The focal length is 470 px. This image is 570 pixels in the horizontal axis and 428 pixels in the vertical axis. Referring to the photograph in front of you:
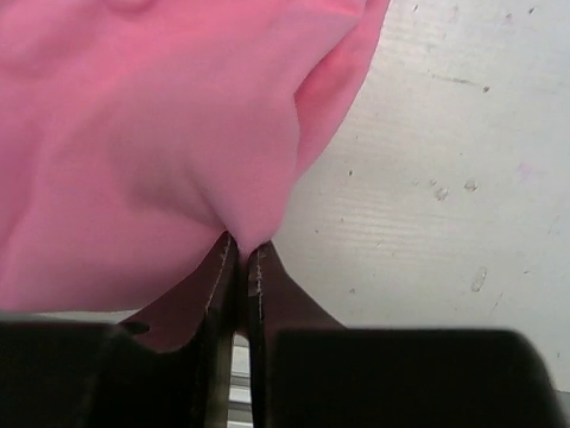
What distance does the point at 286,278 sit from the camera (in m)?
0.107

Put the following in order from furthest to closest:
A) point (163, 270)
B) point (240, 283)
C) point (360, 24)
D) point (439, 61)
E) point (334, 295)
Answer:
1. point (334, 295)
2. point (439, 61)
3. point (360, 24)
4. point (163, 270)
5. point (240, 283)

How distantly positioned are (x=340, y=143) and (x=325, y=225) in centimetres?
4.3

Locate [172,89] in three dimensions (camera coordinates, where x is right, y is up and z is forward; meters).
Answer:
(-0.043, 0.047, 0.173)

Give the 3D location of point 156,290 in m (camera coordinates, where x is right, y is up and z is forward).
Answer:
(-0.047, -0.028, 0.169)

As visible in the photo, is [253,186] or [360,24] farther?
[360,24]

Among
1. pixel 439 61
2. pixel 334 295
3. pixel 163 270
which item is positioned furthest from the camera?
pixel 334 295

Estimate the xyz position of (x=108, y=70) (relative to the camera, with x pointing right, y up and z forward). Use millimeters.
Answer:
(-71, 57, 181)

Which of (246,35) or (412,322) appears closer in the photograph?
(246,35)

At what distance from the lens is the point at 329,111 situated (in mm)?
188

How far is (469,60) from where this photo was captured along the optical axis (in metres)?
0.226

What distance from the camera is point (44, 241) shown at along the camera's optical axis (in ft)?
0.589

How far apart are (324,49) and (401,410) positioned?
165 millimetres

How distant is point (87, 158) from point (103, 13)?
5.8 cm

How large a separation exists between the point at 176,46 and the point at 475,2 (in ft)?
0.471

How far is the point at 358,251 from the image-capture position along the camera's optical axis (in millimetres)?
246

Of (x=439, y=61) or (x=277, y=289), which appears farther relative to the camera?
(x=439, y=61)

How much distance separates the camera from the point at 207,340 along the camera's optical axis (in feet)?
0.273

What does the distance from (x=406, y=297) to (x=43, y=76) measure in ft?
0.669

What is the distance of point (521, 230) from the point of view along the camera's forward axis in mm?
248

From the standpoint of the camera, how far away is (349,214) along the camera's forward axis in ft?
0.790

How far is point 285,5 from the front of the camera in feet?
0.581

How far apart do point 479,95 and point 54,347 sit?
0.236 m
